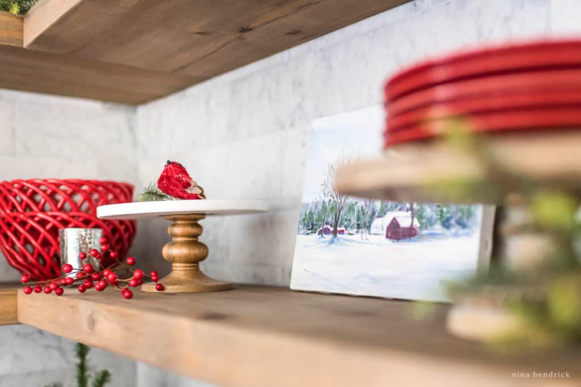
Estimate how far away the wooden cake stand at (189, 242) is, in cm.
104.4
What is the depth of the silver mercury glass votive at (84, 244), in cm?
121.0
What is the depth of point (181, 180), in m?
1.059
